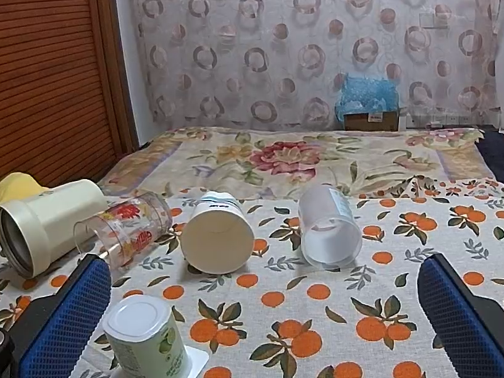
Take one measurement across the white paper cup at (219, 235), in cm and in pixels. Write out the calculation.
True size ≈ 6.8 cm
Endpoints: (189, 220), (251, 251)
Size in pixels = sqrt((251 - 189)^2 + (251 - 220)^2) = 69 px
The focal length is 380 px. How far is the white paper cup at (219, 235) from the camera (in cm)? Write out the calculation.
Depth = focal length * true size / size in pixels = 380 * 6.8 / 69 = 37.4 cm
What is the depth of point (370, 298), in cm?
31.0
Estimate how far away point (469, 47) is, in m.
1.907
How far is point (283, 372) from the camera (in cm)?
24.5
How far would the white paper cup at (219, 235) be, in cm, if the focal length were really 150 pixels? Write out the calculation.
Depth = focal length * true size / size in pixels = 150 * 6.8 / 69 = 14.8 cm
